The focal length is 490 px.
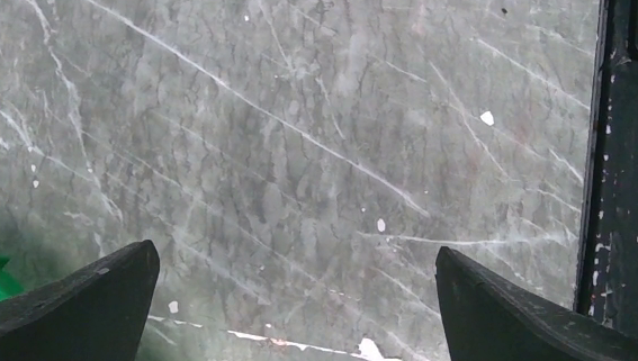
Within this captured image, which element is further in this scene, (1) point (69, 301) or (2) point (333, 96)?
(2) point (333, 96)

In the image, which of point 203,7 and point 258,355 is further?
point 203,7

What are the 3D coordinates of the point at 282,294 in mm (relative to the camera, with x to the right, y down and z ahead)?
(-23, 73, 308)

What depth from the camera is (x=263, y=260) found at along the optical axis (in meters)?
0.312

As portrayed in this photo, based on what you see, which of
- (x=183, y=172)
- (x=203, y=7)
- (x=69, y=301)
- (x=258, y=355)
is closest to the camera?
(x=69, y=301)

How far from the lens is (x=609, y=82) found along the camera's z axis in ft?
1.146

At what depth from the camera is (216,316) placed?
303mm

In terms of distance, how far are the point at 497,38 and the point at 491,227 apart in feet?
0.450

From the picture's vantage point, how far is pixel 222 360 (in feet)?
0.977

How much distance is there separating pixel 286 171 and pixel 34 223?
0.546 ft

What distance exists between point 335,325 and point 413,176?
111 mm

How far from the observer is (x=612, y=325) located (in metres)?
0.313

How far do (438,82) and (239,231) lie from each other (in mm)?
172

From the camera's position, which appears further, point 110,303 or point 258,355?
point 258,355

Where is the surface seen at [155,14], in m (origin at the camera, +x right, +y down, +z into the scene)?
(-0.115, -0.117, 0.343)

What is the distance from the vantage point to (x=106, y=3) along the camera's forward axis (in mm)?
343

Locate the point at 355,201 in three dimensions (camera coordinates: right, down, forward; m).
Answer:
(0.024, 0.014, 0.323)

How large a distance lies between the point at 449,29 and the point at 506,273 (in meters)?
0.175

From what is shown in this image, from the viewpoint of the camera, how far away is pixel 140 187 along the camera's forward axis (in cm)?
31.8

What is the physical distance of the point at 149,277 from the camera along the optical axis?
5.60 inches

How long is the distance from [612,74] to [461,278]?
0.997 feet

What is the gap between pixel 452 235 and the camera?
0.322 meters

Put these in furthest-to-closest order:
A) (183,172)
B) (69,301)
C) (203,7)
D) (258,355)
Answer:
(203,7) > (183,172) > (258,355) > (69,301)
